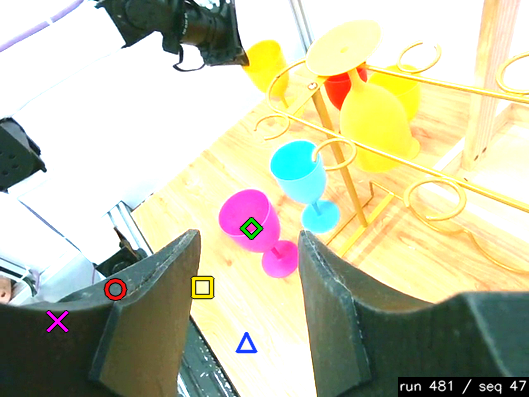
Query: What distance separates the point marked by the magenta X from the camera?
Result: About 46 millimeters.
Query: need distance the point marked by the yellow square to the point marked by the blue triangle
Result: About 147 millimeters.
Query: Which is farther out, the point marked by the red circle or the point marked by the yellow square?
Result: The point marked by the yellow square.
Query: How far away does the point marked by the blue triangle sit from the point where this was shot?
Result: About 530 millimeters.
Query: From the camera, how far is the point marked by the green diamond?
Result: About 535 millimeters.
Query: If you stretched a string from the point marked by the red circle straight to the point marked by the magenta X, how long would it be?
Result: About 36 millimeters.
